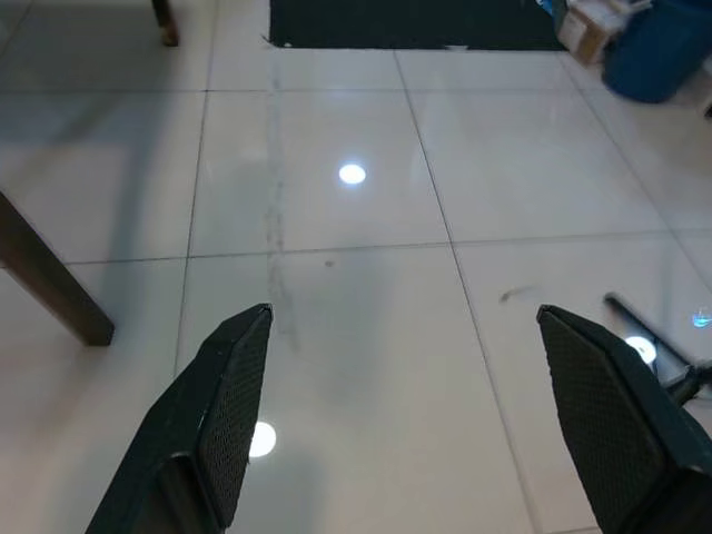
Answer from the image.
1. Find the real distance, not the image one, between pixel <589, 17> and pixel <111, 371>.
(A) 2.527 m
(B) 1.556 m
B
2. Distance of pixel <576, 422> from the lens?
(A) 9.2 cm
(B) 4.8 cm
A
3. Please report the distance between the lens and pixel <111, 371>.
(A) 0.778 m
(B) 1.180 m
A
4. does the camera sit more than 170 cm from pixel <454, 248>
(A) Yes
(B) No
B
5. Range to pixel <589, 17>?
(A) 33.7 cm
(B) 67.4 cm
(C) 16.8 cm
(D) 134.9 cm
D
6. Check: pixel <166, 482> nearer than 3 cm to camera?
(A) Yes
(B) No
B
